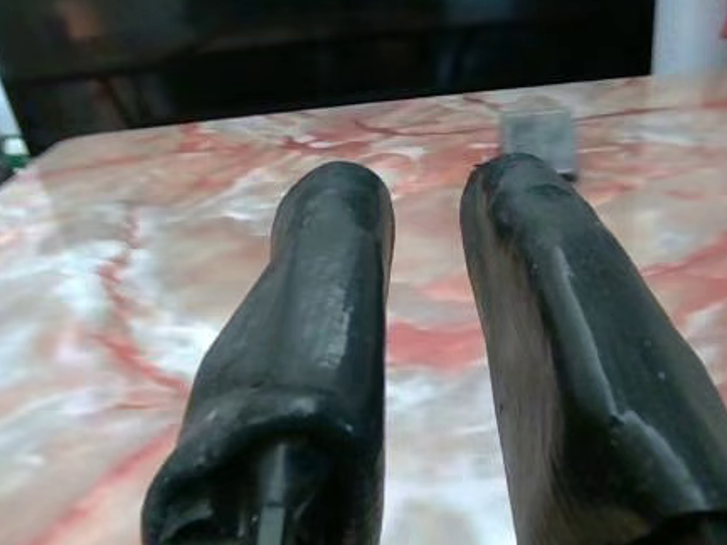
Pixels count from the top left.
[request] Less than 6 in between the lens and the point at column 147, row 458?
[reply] No
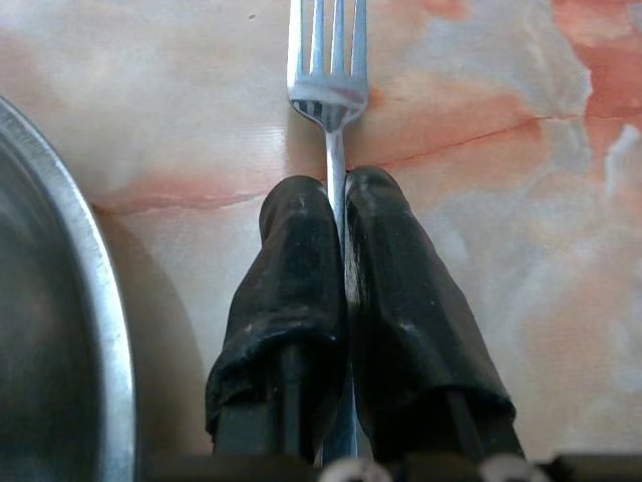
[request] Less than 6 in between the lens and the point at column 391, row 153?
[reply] Yes
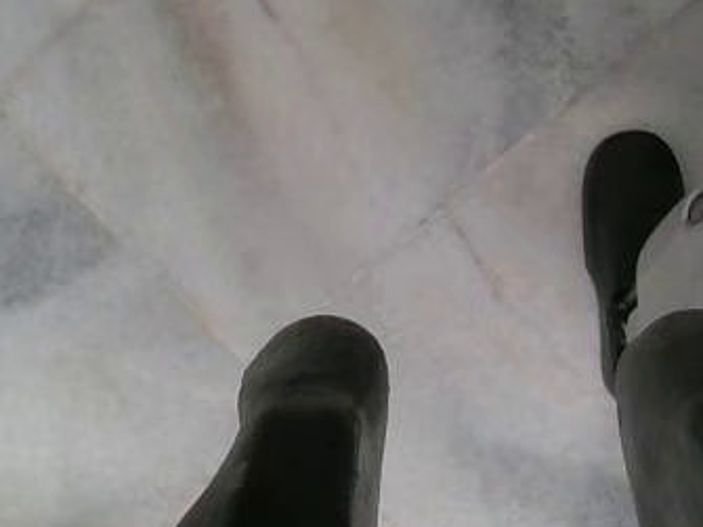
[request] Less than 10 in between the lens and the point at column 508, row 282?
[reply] No
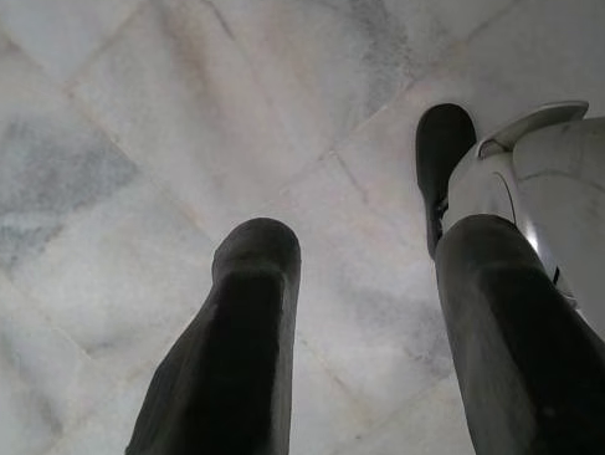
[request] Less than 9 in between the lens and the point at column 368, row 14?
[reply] No
